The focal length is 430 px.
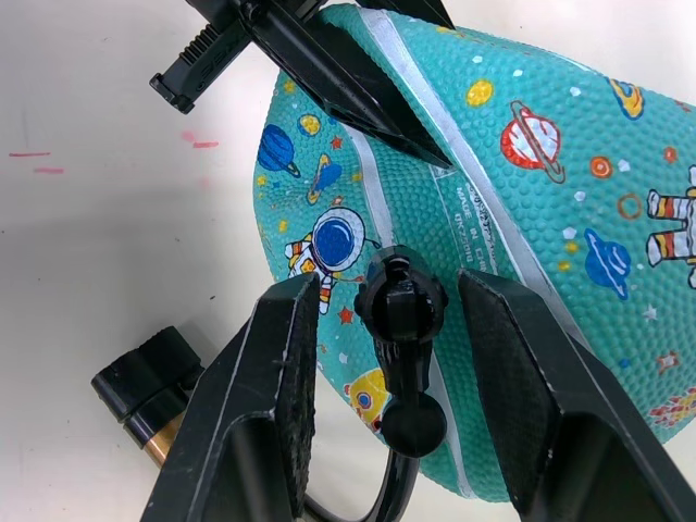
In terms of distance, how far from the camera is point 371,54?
0.397 ft

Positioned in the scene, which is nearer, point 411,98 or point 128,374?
point 411,98

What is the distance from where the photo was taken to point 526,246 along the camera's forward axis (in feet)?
0.328

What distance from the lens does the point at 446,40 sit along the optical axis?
11.4 centimetres

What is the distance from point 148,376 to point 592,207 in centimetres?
20.3

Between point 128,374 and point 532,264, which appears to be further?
point 128,374

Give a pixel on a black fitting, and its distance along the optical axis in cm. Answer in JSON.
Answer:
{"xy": [400, 299], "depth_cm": 8.9}

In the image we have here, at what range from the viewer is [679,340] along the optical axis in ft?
0.313

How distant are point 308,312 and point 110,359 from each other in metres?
0.185

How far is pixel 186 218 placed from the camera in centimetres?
24.2

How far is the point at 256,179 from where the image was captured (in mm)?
173

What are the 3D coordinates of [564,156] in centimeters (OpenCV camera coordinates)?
(5.0, -2.4, 9.8)

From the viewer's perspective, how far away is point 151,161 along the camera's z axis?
0.804 ft

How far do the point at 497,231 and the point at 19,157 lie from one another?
265 millimetres

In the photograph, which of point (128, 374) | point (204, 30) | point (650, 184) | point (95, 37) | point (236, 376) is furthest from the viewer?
point (95, 37)

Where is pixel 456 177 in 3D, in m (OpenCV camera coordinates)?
(0.029, -0.021, 0.113)

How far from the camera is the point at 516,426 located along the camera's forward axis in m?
0.070
